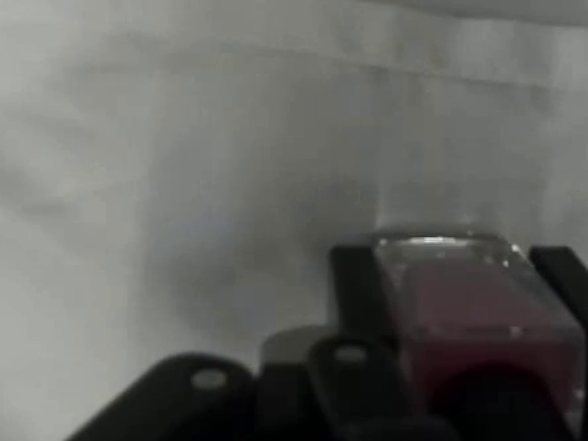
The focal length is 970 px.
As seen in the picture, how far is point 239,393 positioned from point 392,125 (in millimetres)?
71

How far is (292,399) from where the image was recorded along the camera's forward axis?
12.6 cm

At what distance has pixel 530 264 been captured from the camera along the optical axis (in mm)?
169

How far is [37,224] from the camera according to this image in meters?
0.176

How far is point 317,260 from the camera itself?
0.592ft

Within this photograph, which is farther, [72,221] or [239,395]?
[72,221]

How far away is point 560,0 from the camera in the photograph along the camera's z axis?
169mm

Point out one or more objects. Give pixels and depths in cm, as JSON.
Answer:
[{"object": "nail polish bottle", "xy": [486, 315], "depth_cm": 14.4}]

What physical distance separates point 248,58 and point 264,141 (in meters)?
0.015

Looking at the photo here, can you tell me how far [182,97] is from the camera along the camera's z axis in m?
0.171

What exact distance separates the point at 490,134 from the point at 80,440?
9.7 cm

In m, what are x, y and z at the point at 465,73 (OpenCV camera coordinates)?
(0.030, -0.026, 0.172)

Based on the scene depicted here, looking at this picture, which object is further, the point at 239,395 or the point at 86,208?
the point at 86,208

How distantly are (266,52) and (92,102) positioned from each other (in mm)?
32

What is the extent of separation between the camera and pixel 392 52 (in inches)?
6.70

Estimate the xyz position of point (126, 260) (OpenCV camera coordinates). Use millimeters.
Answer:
(-31, 7, 179)

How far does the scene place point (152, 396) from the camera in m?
0.117

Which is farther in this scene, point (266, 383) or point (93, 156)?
point (93, 156)
